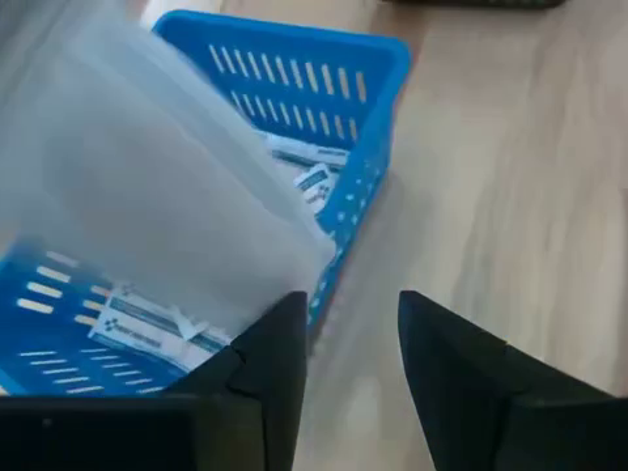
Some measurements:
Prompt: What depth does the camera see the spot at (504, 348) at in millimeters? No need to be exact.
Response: approximately 73 millimeters

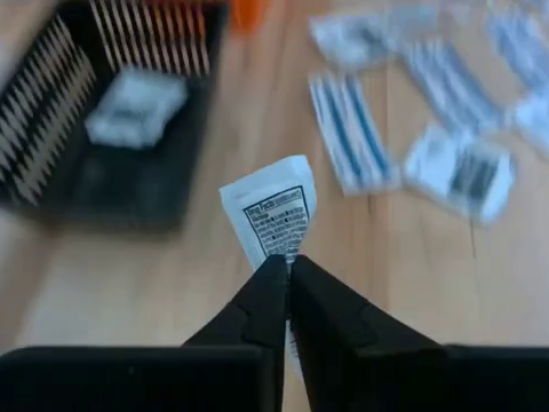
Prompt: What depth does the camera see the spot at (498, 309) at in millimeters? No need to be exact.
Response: approximately 184 millimeters

